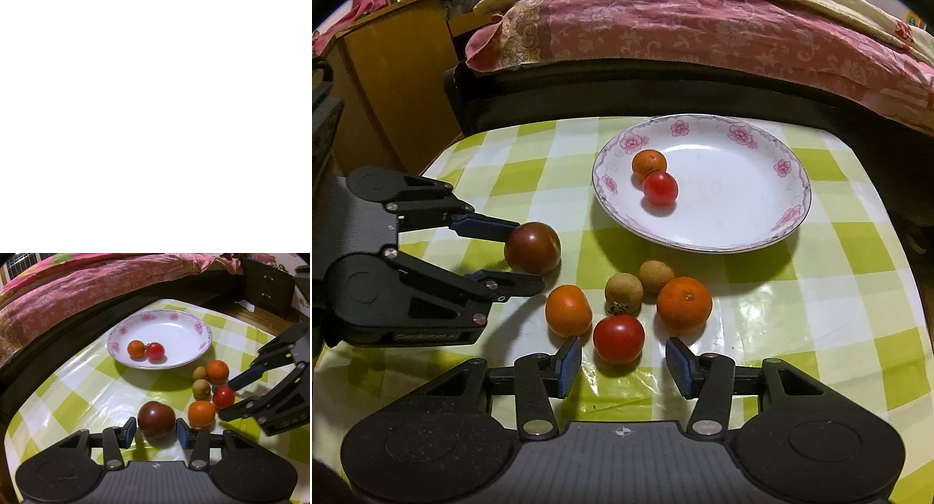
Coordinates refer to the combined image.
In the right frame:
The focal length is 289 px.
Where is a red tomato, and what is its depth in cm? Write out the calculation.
Pixel: (618, 338)
Endpoints: (616, 315), (622, 366)
Size in the image = √((622 − 616)² + (366 − 315)²) = 51 px
Actual size ≈ 3.0 cm
Depth = focal length × actual size / size in the image = 289 × 3.0 / 51 = 17.0 cm
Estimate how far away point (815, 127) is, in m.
0.277
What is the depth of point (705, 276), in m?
0.199
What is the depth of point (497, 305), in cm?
20.3
